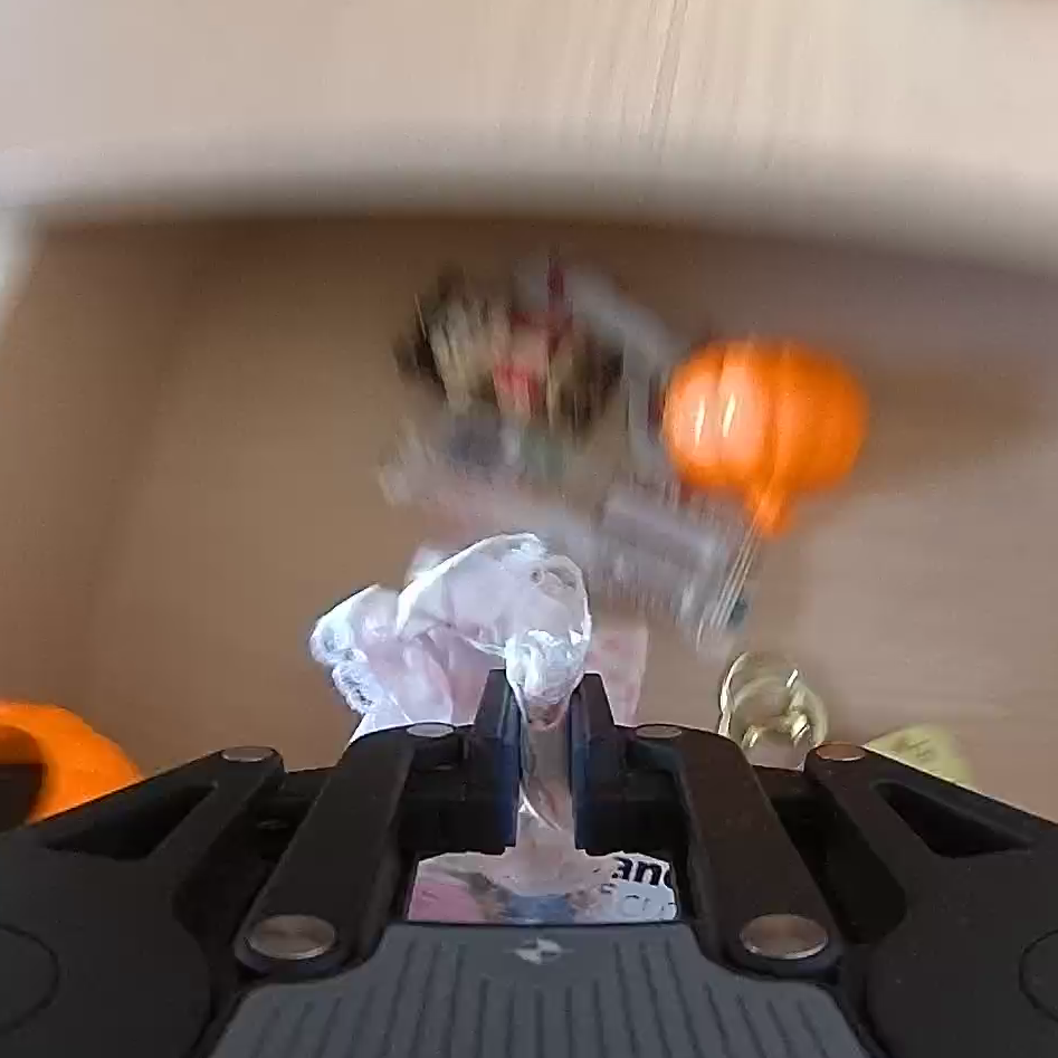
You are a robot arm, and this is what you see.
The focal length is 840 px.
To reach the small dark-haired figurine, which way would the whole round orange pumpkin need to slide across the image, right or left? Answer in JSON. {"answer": "left"}
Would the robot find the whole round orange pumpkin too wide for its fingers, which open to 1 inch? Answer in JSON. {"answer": true}
